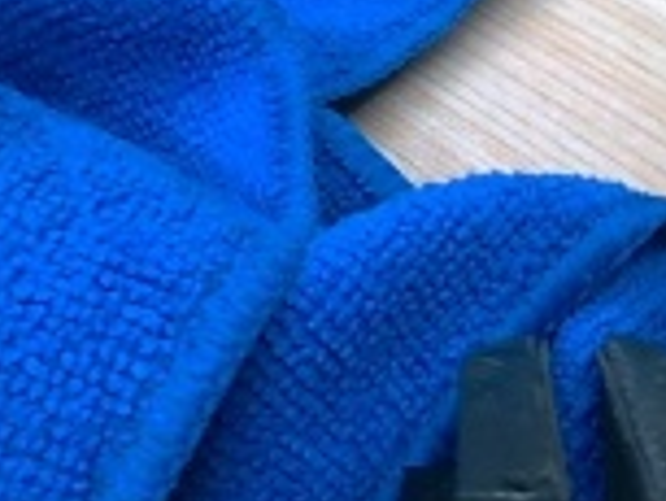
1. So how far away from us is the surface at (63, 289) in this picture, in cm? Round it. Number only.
8
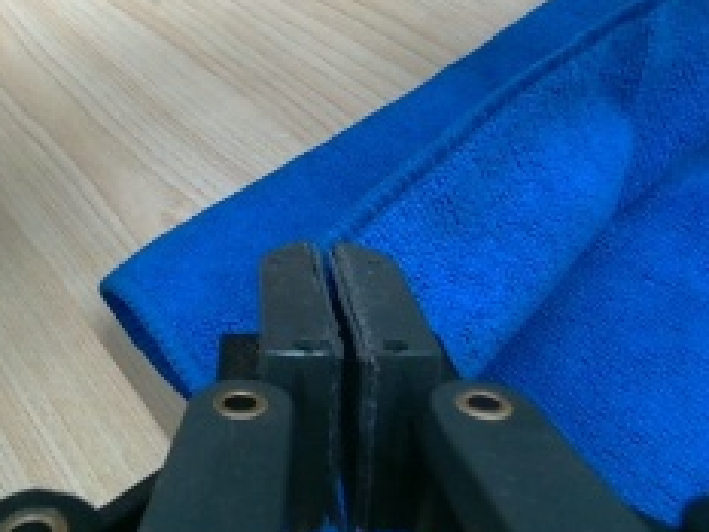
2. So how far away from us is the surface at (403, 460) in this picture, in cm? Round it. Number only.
8
